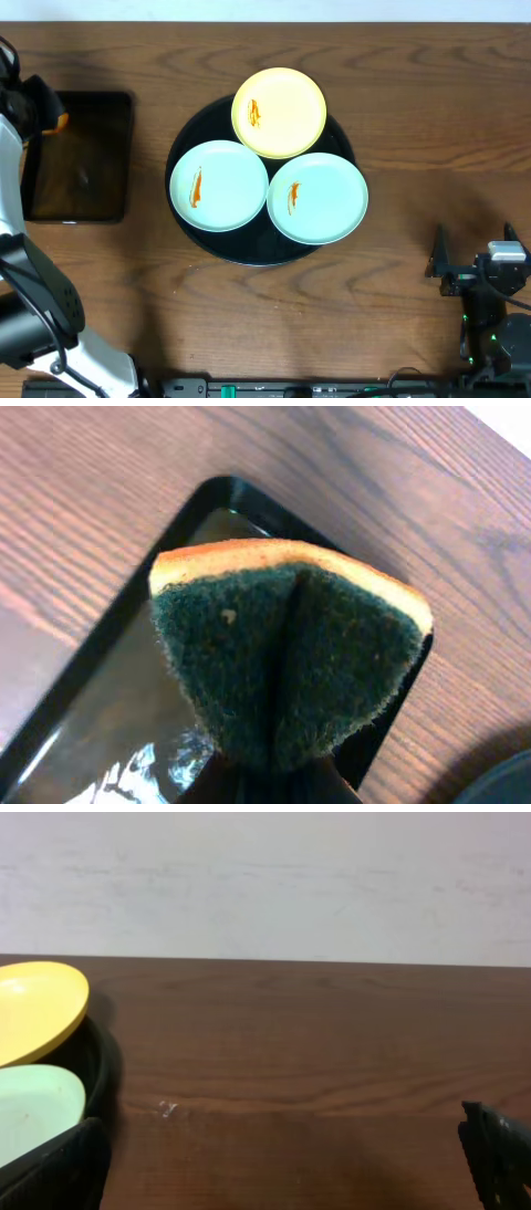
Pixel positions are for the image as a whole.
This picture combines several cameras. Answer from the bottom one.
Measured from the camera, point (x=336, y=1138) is 12 in away.
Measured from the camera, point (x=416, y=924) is 22 in away.
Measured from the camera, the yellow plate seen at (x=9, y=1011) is 16 in away.
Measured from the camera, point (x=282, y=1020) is 18 in away.
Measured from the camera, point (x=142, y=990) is 20 in away.
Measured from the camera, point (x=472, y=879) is 21 in away.
